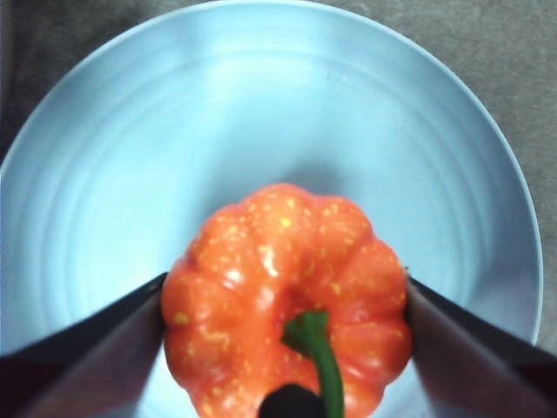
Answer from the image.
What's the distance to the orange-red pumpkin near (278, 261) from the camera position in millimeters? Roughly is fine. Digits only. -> 105
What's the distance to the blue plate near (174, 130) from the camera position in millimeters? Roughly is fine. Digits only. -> 165
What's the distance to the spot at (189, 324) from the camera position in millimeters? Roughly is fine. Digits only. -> 102
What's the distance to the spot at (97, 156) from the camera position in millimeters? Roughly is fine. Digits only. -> 160
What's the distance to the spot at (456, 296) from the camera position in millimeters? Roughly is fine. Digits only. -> 166
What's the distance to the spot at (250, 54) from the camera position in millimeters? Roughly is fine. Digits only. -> 159
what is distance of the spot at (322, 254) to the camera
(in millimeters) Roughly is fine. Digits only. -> 109
